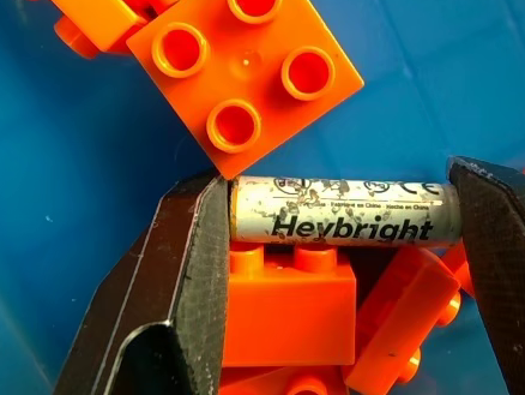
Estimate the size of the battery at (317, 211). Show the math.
Actual size ≈ 4.8 cm
Endpoints: (230, 209), (459, 215)
Apparent size = √((459 − 230)² + (215 − 209)²) = 229 px
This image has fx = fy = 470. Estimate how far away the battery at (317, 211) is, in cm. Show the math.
Distance from the camera = focal length × actual size / apparent size = 470 × 4.8 / 229 = 9.9 cm
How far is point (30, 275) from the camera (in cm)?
10.6
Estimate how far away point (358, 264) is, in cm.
11.0
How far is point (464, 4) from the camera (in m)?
0.107
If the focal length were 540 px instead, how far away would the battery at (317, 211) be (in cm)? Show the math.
Distance from the camera = focal length × actual size / apparent size = 540 × 4.8 / 229 = 11.3 cm
